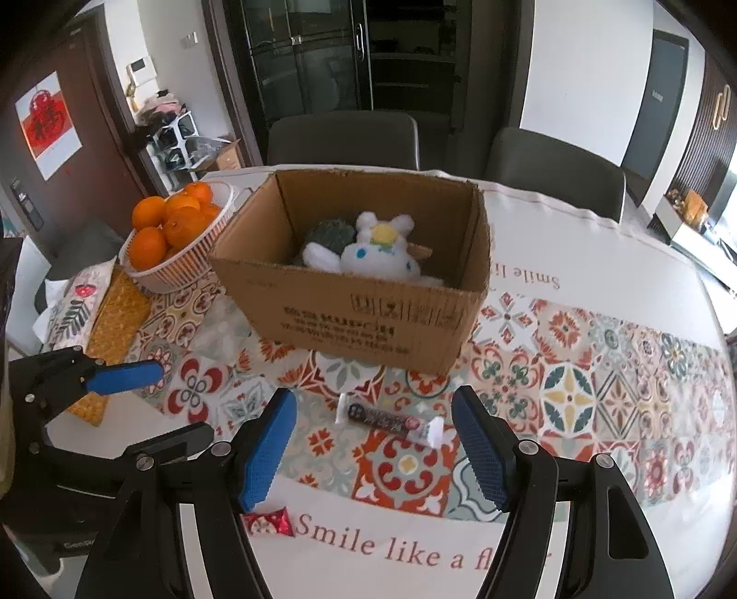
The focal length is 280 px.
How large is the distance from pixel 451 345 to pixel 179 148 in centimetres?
193.0

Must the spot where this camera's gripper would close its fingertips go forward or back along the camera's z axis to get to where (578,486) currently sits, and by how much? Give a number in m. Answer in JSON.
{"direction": "back", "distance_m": 0.071}

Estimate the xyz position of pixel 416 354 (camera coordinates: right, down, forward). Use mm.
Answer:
(41, 35, 267)

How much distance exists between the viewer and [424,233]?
320mm

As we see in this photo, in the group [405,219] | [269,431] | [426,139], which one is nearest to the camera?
[269,431]

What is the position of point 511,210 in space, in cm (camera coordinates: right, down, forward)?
(26.2, -20.3, 46.6)

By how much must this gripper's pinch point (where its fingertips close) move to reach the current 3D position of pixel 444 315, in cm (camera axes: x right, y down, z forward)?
(5.0, -3.7, 7.1)

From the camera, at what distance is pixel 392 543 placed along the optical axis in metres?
0.21

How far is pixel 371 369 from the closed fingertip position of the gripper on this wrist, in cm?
19.0

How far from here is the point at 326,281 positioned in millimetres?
202

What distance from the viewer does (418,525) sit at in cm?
22.2

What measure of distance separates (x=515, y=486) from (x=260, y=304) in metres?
0.26

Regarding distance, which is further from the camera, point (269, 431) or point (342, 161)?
point (342, 161)

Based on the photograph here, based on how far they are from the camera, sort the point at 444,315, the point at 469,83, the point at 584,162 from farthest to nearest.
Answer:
1. the point at 469,83
2. the point at 584,162
3. the point at 444,315

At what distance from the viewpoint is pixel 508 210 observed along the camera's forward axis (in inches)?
18.29

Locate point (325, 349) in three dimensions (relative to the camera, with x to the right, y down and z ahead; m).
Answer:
(-0.052, 0.036, 0.313)

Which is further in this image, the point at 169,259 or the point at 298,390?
the point at 169,259

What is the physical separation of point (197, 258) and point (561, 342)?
21.57 inches

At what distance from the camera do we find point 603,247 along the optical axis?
41.0 centimetres

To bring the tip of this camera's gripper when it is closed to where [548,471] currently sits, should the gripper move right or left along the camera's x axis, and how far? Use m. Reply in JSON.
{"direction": "right", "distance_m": 0.049}

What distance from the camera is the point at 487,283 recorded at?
18.2 centimetres

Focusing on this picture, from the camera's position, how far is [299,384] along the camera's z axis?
0.31 metres

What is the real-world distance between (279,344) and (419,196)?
0.24 metres

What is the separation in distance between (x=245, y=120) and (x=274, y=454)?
187.6 centimetres

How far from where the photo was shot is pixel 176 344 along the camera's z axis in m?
0.35

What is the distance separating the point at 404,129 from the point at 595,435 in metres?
0.64

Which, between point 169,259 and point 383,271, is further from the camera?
point 169,259
